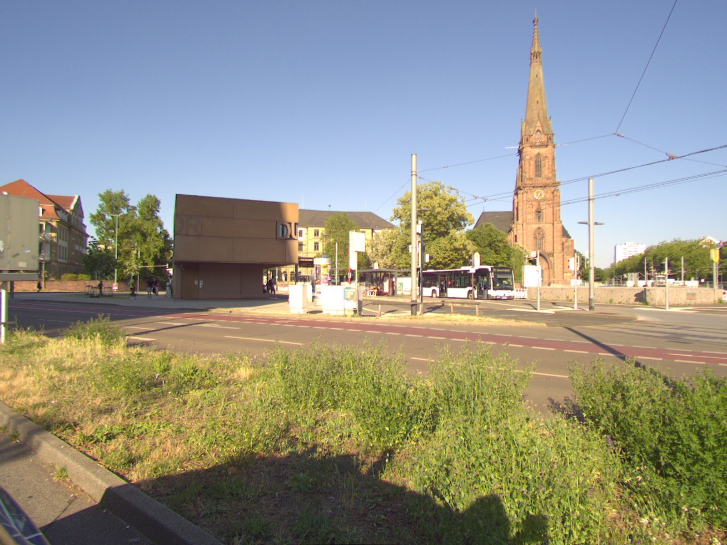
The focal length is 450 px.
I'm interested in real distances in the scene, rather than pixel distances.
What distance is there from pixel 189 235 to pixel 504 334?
84.5 ft

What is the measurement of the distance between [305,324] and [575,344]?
892 cm

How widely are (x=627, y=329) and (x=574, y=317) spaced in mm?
6371

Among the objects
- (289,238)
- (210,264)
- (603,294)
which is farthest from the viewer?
(603,294)

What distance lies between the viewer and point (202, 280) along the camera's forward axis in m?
36.2

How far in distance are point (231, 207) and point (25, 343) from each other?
2485 centimetres

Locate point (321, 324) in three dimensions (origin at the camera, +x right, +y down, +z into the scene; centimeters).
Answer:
(-153, 181, 1644)

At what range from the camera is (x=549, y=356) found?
9.65m

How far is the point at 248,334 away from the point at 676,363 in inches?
411

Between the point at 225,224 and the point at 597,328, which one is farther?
the point at 225,224

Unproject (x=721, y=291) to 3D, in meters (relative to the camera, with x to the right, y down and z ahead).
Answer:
(29.57, 1.50, 38.00)

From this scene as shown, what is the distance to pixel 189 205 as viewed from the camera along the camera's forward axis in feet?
107

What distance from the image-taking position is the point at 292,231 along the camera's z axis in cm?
3563

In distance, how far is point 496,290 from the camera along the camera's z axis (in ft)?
120

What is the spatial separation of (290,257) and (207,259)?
614cm

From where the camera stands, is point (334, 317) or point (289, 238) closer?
point (334, 317)

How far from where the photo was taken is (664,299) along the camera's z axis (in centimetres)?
3502

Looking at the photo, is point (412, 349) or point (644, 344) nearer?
point (412, 349)

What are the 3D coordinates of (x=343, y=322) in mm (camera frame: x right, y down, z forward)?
(-746, 1822, 16926)

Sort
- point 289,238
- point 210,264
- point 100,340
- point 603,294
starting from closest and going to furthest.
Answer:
point 100,340
point 210,264
point 289,238
point 603,294

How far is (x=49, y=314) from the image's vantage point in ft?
73.0

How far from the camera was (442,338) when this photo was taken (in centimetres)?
1254

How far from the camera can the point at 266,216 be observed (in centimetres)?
3483
